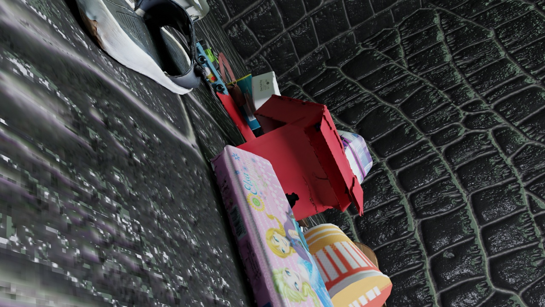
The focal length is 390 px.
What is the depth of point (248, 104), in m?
0.895
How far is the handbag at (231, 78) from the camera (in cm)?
85.1
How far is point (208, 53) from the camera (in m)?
0.845
